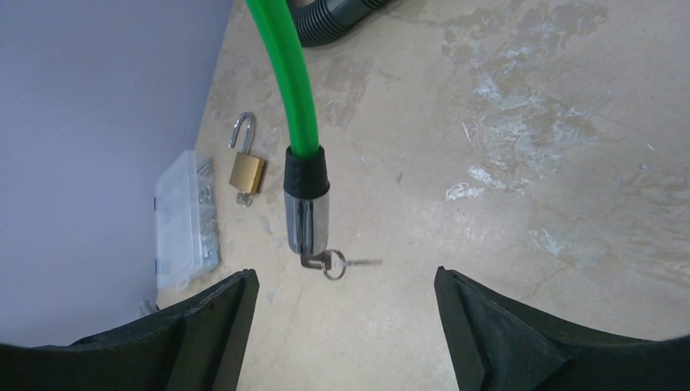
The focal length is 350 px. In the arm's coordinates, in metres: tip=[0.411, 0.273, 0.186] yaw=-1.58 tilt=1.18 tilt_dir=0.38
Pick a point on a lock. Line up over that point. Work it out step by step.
Lock: at (247, 169)
Where the gripper would land: (498, 293)
Gap right in the image ≈ -0.316 m
Gap up in the image ≈ 0.178 m
Image right, in the arm's axes = (cos(yaw), sin(yaw)) = (cos(-1.58), sin(-1.58)) = (-0.009, -1.000)
Image up, in the arm's axes = (-sin(yaw), cos(yaw)) = (1.000, -0.009)
Move = gap right × image right + gap up × image up = -0.316 × (-0.009, -1.000) + 0.178 × (1.000, -0.009) = (0.181, 0.314) m
Goal = tip + move = (0.411, 0.273) + (0.181, 0.314) = (0.592, 0.587) m
Length of the move = √(0.181² + 0.314²) = 0.362 m
Lined up before the move (within 0.02 m)? 0.362 ≥ 0.02, so no
